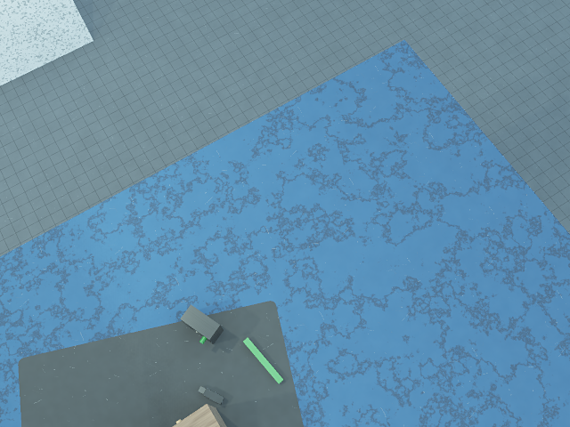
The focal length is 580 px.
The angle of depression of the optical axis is 68°.
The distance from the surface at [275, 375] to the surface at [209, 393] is 4.6 inches.
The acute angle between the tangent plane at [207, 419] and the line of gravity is 89°.
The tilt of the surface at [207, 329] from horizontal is 0°.
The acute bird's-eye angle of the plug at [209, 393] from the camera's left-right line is 27°.
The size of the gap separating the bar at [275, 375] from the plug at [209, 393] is 3.4 inches.
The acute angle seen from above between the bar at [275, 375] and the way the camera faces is 38°.
